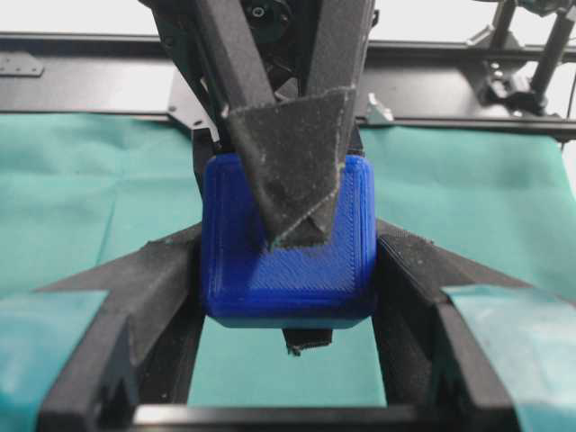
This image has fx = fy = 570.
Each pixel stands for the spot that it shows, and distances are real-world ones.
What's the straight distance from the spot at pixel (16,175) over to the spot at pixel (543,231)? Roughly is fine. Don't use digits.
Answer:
Five hundred twenty-five millimetres.
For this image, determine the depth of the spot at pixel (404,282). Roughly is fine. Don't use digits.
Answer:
One hundred twenty-one millimetres.
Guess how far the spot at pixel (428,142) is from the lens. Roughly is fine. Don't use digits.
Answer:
Six hundred twenty-two millimetres.
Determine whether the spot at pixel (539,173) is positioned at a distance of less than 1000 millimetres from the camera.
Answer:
Yep.
